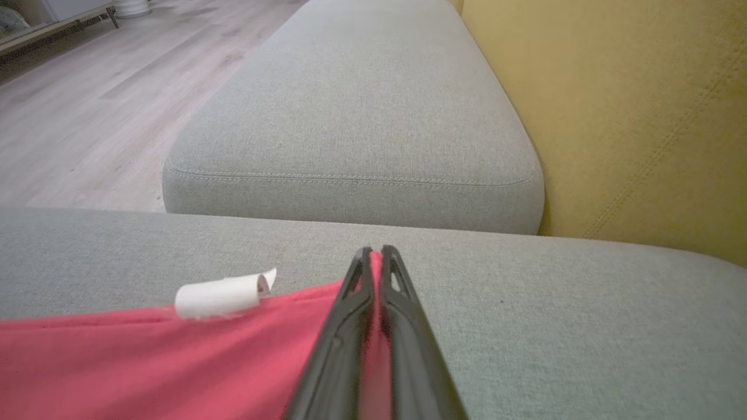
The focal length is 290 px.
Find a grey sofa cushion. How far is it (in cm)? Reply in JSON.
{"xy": [359, 130], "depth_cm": 39.1}
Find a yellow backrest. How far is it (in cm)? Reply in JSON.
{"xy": [621, 72], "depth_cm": 29.7}
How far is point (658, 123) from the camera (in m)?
0.267
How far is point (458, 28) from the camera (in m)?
0.736
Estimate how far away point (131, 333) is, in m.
0.160
